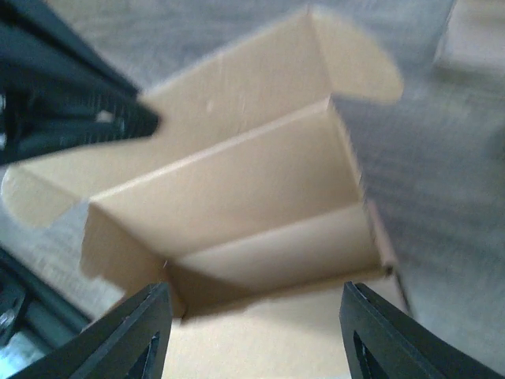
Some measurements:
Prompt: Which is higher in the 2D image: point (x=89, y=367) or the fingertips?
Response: the fingertips

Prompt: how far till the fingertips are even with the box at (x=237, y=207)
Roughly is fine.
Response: ~13 cm

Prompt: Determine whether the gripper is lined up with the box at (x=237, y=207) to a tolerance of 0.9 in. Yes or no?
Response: no

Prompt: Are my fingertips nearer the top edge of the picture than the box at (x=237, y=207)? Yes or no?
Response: no

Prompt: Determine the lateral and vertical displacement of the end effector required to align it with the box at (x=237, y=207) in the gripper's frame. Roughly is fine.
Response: 1 cm left, 4 cm down

